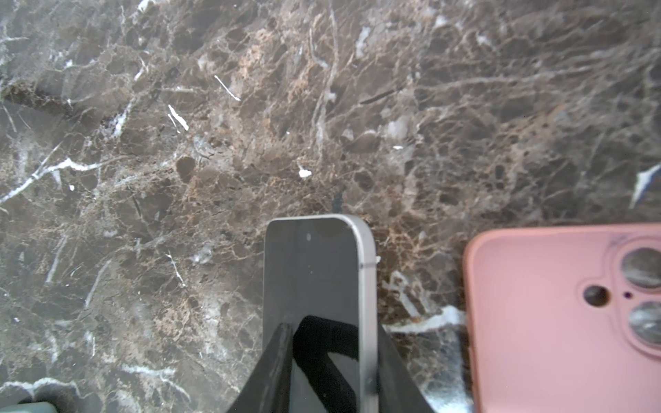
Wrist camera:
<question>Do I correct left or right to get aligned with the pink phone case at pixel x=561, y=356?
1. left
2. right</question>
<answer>2</answer>
